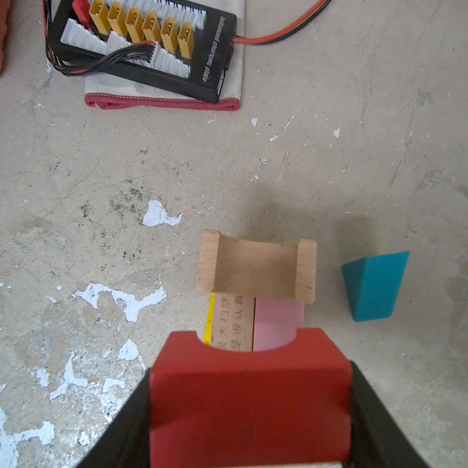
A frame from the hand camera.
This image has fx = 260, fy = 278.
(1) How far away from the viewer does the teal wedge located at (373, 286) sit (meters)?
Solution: Depth: 0.178 m.
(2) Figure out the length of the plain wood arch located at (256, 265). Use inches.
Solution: I make the plain wood arch located at (256, 265) about 2.3 in.
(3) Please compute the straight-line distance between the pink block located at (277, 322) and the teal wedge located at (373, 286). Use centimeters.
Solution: 7.3 cm or so.
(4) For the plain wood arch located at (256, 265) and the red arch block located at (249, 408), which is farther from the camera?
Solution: I think the plain wood arch.
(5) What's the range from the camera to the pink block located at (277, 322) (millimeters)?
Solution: 153 mm or so.
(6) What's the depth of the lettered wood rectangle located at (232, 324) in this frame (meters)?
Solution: Looks like 0.154 m.
